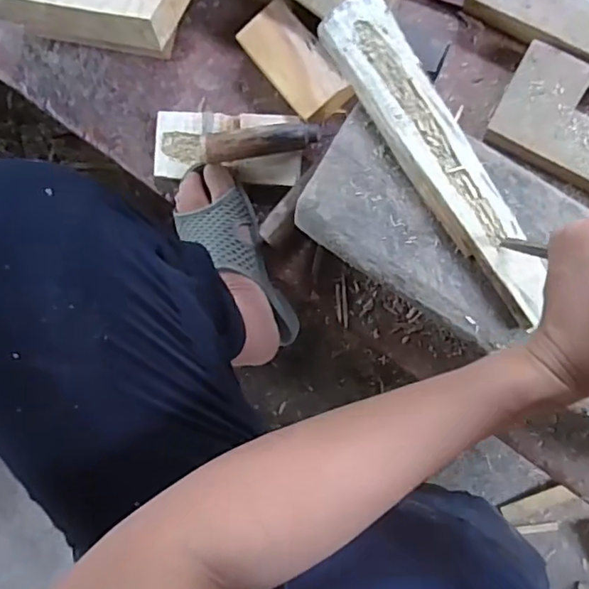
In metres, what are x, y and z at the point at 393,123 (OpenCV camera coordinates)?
(0.084, -0.142, 0.461)

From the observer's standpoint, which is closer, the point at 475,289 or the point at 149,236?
the point at 149,236

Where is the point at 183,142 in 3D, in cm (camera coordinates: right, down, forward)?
(-12.5, -17.6, 66.1)

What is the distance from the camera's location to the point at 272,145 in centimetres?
60.4

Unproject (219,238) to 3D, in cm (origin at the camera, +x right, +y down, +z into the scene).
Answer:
(-8.0, -6.2, 62.5)

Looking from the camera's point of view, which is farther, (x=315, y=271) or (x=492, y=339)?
(x=315, y=271)

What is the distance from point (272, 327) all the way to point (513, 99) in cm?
36.5

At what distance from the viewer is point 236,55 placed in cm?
67.4

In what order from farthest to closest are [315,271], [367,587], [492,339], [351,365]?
[351,365], [315,271], [492,339], [367,587]

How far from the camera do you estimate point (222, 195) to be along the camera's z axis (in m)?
0.629

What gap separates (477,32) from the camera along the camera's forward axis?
1.973 feet

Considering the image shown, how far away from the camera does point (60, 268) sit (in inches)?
10.71

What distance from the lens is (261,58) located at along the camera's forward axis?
623 mm

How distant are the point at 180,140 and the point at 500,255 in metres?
0.400

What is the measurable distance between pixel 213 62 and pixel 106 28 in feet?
0.401

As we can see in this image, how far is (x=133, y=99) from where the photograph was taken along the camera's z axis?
2.303 feet

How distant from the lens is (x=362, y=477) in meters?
0.266

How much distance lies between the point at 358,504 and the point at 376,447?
0.029 metres

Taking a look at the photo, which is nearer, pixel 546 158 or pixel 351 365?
pixel 546 158

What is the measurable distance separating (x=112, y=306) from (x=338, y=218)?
253 millimetres

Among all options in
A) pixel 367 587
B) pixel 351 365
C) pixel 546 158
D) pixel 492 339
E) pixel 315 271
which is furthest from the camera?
pixel 351 365

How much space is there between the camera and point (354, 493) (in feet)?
0.869

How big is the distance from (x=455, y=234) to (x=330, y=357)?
0.808 metres
